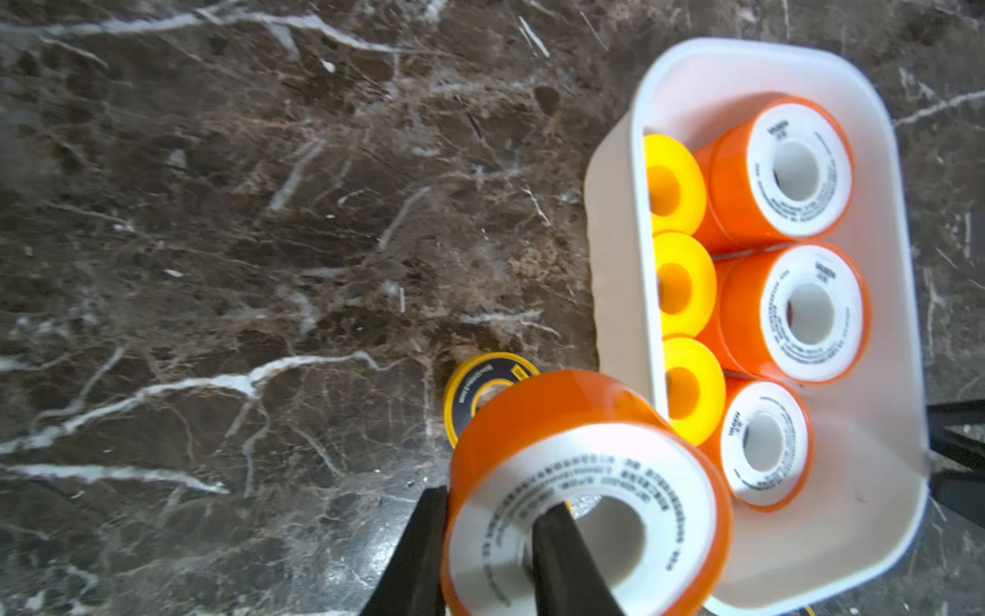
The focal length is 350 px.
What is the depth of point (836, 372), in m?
0.183
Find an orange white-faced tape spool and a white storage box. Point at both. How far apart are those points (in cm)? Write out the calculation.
Orange white-faced tape spool: pixel (596, 443), depth ≈ 7.5 cm
White storage box: pixel (808, 550), depth ≈ 17.7 cm
Offset across the image ≈ 16.7 cm
Depth offset = 17.7 − 7.5 = 10.2 cm
Total distance = √(offset across the image² + depth offset²) = √(16.7² + 10.2²) = 19.6 cm
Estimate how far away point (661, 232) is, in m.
0.189
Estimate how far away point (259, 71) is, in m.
0.171
